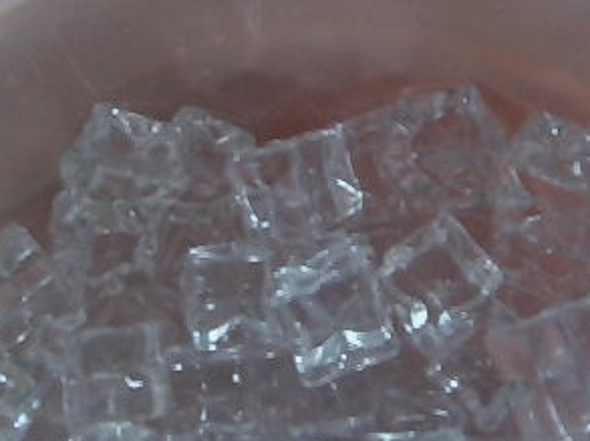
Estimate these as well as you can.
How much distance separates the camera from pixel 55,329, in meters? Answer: In camera coordinates, pixel 55,329 has a depth of 0.194 meters.
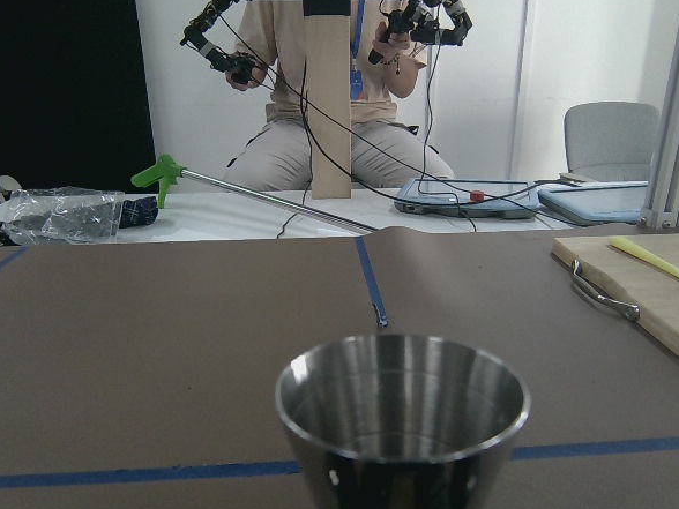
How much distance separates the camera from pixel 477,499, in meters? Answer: In camera coordinates, pixel 477,499 has a depth of 0.164 meters.
